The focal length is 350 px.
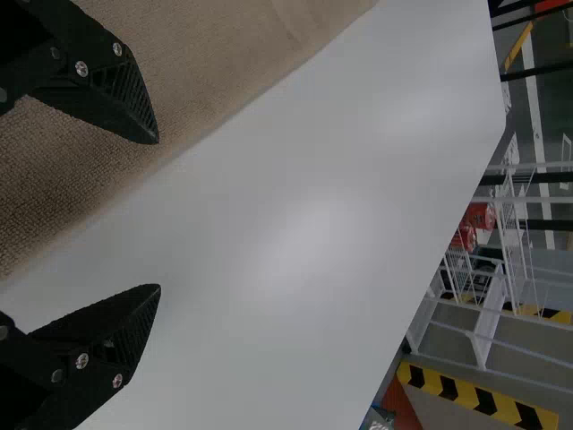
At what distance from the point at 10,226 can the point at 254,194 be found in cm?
17.7

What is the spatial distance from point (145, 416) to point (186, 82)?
9.33 inches

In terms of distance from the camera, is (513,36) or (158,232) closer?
(158,232)

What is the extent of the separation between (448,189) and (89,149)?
1.918ft

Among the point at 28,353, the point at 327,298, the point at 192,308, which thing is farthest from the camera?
the point at 327,298

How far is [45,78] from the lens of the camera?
0.352ft

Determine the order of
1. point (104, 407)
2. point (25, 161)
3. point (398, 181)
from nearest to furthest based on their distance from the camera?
point (25, 161) < point (104, 407) < point (398, 181)

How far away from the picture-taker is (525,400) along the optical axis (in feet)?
5.712

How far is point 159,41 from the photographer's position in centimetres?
23.8

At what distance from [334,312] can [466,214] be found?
4.629 ft

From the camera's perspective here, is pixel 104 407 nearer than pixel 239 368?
Yes

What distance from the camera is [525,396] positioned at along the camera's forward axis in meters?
1.750

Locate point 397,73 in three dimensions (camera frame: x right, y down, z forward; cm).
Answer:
(15.3, -19.8, 49.9)

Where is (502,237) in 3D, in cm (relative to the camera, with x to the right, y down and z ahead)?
(90.8, 10.7, 149.9)

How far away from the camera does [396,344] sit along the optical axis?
0.495 metres

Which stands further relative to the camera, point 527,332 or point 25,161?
point 527,332

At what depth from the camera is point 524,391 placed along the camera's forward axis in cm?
176.4

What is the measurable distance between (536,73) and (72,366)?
219.4 cm

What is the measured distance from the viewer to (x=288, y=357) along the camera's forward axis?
345 millimetres

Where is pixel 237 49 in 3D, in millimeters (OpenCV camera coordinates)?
(-42, -131, 282)

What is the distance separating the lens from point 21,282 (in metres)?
0.194

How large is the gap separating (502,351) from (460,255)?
567mm

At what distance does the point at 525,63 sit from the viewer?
4.413 metres
